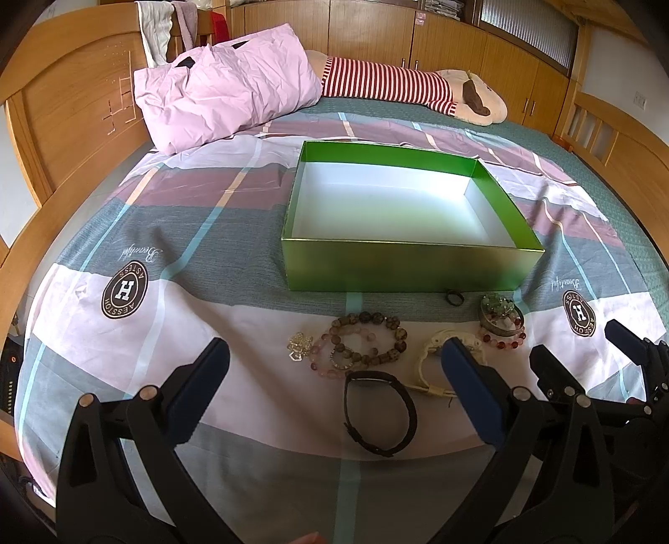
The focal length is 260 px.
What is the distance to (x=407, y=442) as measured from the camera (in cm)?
16.2

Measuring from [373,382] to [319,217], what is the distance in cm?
21.4

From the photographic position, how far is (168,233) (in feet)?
1.00

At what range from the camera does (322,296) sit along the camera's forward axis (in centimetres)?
25.4

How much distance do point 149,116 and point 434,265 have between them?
66.2 centimetres

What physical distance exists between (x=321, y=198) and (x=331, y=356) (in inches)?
8.93

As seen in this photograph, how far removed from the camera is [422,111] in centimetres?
78.7

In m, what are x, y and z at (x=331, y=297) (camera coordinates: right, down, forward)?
(-0.003, 0.031, 0.253)

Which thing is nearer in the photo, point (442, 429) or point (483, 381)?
point (483, 381)

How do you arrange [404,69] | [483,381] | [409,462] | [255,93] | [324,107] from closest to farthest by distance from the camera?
[483,381], [409,462], [255,93], [324,107], [404,69]

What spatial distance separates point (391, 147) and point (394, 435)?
35.0 centimetres

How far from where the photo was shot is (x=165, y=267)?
24.9 cm

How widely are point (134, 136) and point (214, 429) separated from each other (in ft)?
2.22

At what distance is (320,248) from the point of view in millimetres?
209

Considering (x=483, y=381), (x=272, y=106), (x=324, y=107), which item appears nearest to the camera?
(x=483, y=381)

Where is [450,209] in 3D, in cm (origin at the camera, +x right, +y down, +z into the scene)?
(18.0, -8.9, 36.5)

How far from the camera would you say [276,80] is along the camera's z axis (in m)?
0.56

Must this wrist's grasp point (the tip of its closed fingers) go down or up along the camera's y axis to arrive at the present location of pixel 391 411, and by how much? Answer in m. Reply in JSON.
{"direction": "down", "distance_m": 0.083}

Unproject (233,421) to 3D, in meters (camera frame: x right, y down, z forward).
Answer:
(-0.081, 0.124, 0.168)

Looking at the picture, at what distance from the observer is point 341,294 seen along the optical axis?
10.07 inches

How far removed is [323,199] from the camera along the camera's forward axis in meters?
0.36

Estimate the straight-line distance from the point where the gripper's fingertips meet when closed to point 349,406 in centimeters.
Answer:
9.6

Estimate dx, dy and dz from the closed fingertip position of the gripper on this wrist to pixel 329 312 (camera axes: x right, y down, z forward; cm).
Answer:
(-0.5, 0.9, 11.1)

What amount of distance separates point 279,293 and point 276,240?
7.8cm

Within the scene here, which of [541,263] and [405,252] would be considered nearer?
[405,252]

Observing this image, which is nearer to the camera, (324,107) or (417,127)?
(417,127)

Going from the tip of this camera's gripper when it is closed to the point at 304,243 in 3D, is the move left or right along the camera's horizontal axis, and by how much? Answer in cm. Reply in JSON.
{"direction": "left", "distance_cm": 2.4}
